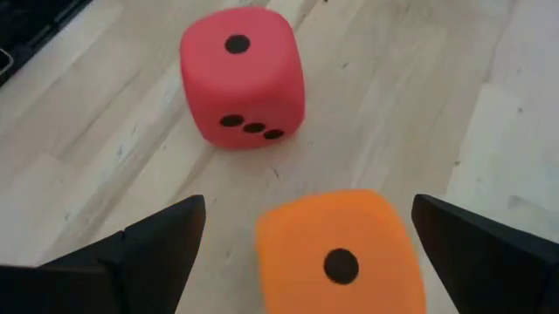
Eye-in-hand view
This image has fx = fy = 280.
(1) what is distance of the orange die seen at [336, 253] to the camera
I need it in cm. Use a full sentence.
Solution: Along the camera's viewing axis, the orange die seen at [336, 253] is 13.9 cm out.
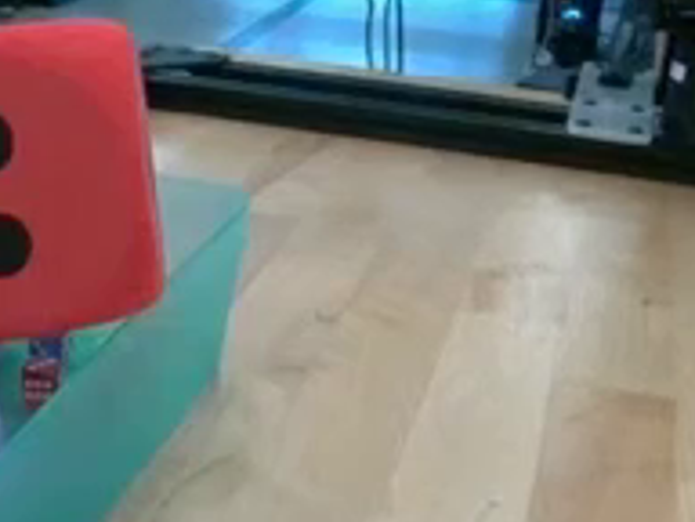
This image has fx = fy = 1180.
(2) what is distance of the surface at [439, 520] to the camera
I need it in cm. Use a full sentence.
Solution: Along the camera's viewing axis, the surface at [439, 520] is 37.3 cm out.
